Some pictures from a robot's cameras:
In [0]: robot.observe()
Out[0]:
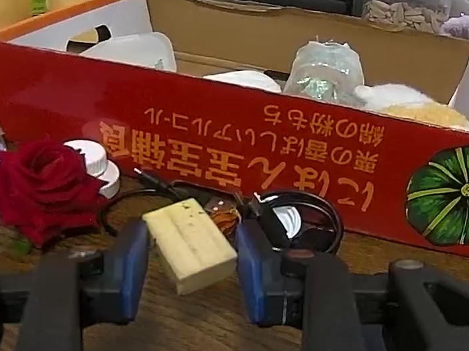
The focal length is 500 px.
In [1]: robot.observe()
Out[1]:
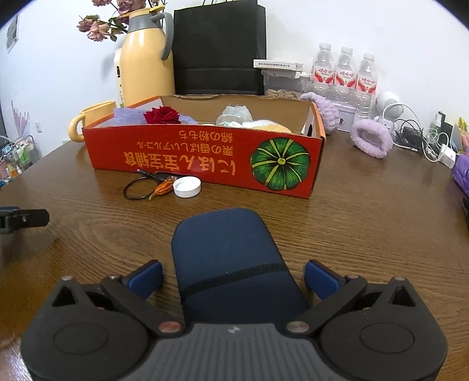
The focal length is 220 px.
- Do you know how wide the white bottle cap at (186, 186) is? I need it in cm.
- Around 3.1 cm
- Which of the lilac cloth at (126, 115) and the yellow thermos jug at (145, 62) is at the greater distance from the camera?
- The yellow thermos jug
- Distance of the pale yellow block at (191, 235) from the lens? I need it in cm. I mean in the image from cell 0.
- Around 14.9 cm
